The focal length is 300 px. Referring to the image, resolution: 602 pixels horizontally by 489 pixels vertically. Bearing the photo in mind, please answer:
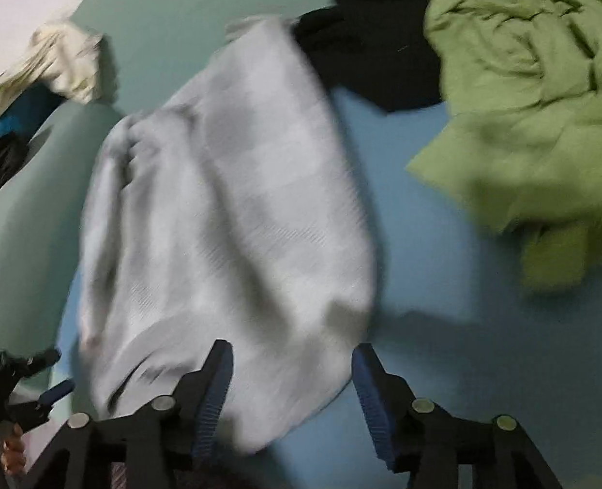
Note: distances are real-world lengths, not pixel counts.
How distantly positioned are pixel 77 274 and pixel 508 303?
592 mm

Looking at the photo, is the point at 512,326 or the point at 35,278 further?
the point at 35,278

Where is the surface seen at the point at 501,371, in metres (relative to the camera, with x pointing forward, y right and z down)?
(0.137, 0.122, 0.073)

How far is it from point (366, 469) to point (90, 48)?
2.328 feet

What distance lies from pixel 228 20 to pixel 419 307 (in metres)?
0.470

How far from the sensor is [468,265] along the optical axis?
178 millimetres

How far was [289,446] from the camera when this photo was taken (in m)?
0.169

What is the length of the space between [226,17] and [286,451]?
541mm

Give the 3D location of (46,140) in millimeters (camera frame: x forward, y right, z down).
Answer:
(399, -494, -217)

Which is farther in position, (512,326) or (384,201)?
(384,201)

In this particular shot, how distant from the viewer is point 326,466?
0.151 meters

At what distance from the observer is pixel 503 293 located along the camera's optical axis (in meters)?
0.158

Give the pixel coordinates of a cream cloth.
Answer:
(63, 61)

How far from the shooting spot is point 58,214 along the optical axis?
0.388m

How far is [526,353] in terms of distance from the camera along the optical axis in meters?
0.134

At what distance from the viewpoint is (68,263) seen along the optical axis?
40.9cm

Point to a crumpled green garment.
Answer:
(552, 124)

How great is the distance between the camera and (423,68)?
0.237 m
